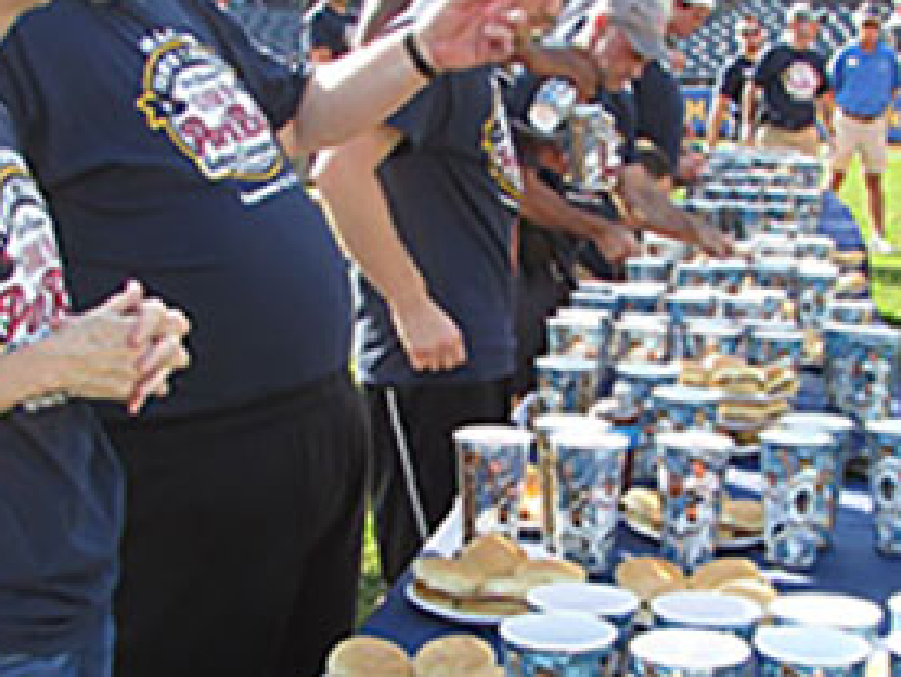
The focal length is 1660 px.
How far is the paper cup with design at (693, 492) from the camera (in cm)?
251.0
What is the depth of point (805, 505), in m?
2.55
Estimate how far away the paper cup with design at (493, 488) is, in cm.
258.6
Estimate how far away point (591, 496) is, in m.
2.50
